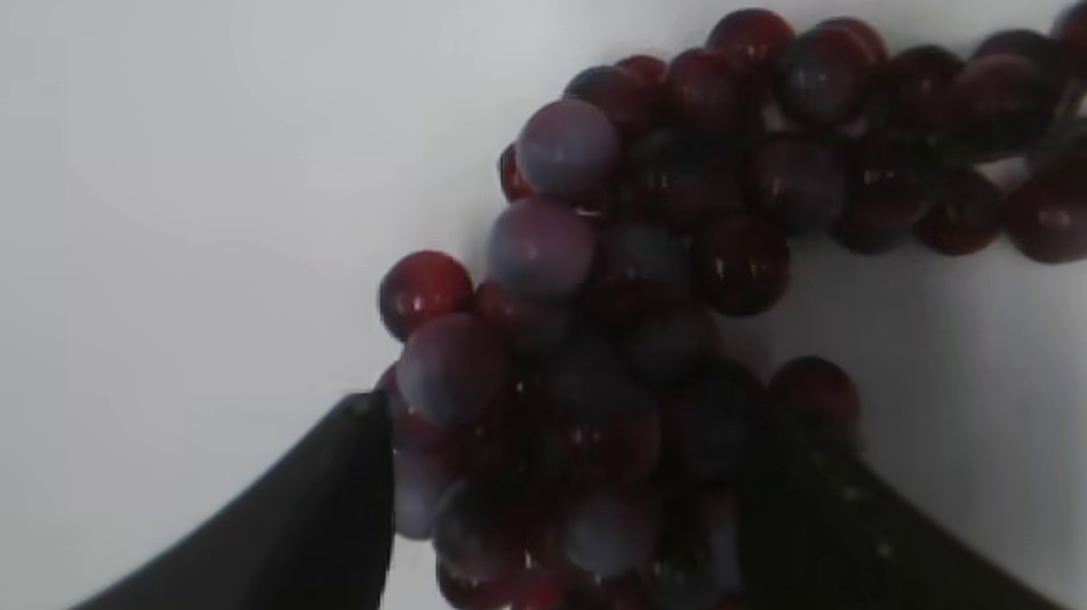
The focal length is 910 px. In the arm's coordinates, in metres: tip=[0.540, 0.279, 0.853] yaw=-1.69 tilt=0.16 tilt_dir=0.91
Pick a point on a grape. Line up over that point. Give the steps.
Grape: pixel (653, 358)
Going straight down, the gripper lands at: (590, 348)
Offset right in the image ≈ 0.011 m
Offset up in the image ≈ 0.000 m
Image right, in the arm's axes = (cos(yaw), sin(yaw)) = (cos(-1.69), sin(-1.69)) = (-0.119, -0.993)
Image up, in the arm's axes = (-sin(yaw), cos(yaw)) = (0.993, -0.119)
Move = offset right * image right + offset up * image up = 0.011 * (-0.119, -0.993) + 0.000 * (0.993, -0.119) = (-0.001, -0.011) m
New position = tip + move = (0.540, 0.279) + (-0.001, -0.011) = (0.539, 0.268) m
Length of the move = sqrt((-0.001)^2 + (-0.011)^2) = 0.011 m
Already lined up (within 0.02 m)? 0.011 < 0.02, so yes
